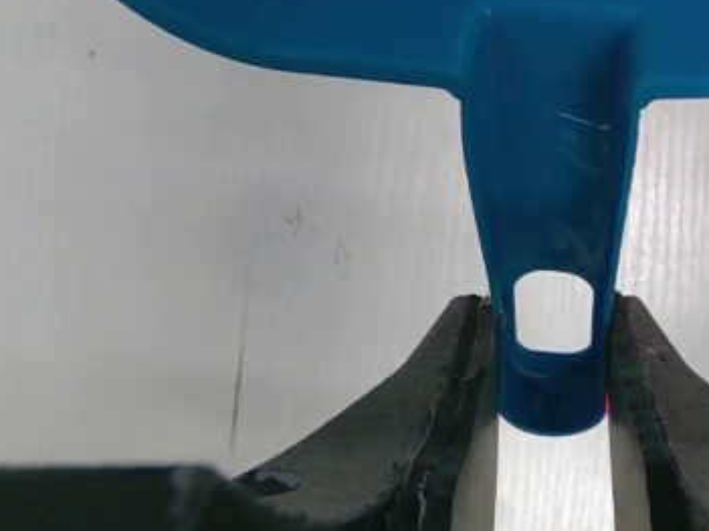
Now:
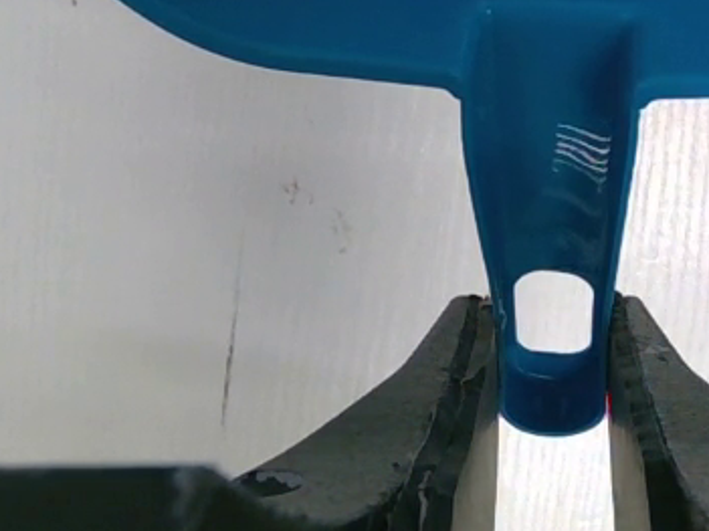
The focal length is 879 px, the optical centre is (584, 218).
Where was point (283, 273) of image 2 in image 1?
[287, 301]
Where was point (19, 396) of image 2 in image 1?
[33, 427]
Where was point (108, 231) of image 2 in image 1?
[120, 265]
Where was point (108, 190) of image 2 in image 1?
[121, 226]
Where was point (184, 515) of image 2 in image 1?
on the gripper
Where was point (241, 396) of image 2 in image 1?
[248, 421]
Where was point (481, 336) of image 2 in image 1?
on the gripper
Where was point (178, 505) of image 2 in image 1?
on the gripper
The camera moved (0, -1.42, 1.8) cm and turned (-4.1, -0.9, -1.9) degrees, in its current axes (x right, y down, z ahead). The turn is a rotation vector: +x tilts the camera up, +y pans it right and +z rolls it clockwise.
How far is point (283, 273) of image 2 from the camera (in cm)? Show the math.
In image 1: (287, 301)
Lens distortion: small
With the camera's turn undone = (287, 301) rotated by (4.1, 0.9, 1.9) degrees = (302, 228)
Disparity in y = 228 − 273 = -45 px
Pixels from centre = 228 − 218 = 10 px
Depth = (focal length × move down − pixels from centre × move ahead) ÷ disparity = (879 × (-1.42) − 10 × 1.8) ÷ (-45) = (-1248.18 − 18) ÷ (-45) = -1266.18 ÷ (-45) = 28.1 cm
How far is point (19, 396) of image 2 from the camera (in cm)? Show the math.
In image 1: (33, 427)
Lens distortion: too large to triangulate
Estimated depth ≈ 27.3 cm
